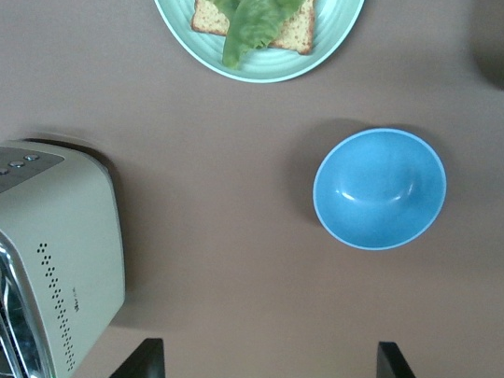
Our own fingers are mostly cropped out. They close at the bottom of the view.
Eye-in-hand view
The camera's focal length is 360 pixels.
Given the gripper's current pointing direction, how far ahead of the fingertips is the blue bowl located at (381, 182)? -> approximately 26.1 cm
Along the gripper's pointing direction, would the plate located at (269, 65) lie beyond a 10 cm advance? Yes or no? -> yes
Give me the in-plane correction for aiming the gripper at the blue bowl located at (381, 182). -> right 11.0 cm, then up 8.8 cm
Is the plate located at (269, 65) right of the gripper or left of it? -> left
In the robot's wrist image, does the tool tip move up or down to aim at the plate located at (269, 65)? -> up
